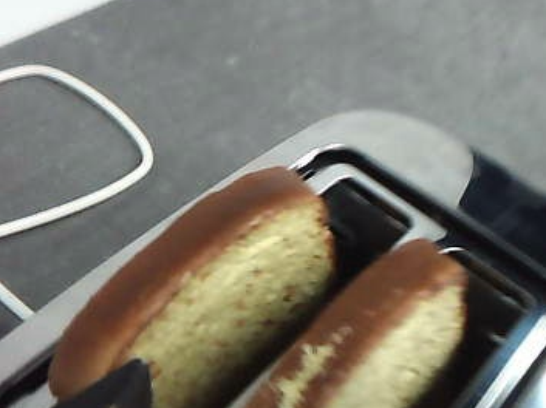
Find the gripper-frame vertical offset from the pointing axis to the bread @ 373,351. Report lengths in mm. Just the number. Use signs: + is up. -32
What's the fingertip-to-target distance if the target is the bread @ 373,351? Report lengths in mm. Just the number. 66
